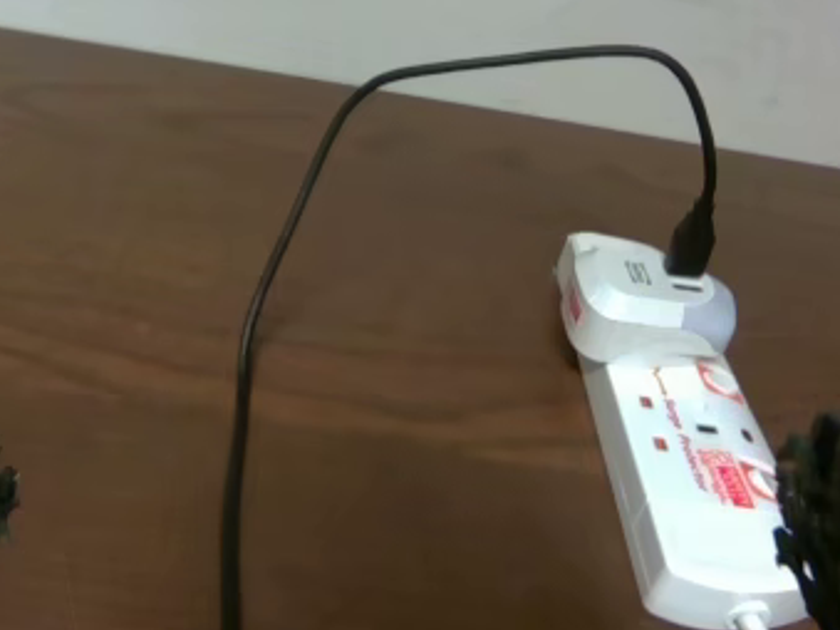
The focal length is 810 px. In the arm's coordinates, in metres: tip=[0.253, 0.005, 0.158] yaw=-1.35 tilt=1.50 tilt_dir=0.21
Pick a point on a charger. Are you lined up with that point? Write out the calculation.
Charger: at (647, 318)
Where the gripper would land if it went straight down: below the picture
Offset right in the picture ≈ 0.129 m
Offset up in the picture ≈ 0.203 m
Picture right, in the arm's axes = (cos(yaw), sin(yaw)) = (cos(-1.35), sin(-1.35)) = (0.219, -0.976)
Picture up, in the arm's axes = (-sin(yaw), cos(yaw)) = (0.976, 0.219)
Move = offset right × picture right + offset up × picture up = 0.129 × (0.219, -0.976) + 0.203 × (0.976, 0.219) = (0.226, -0.081) m
Goal = tip + move = (0.253, 0.005) + (0.226, -0.081) = (0.479, -0.076) m
Distance to move = √(0.226² + (-0.081)²) = 0.240 m
Lined up (within 0.02 m)? 0.240 ≥ 0.02, so no
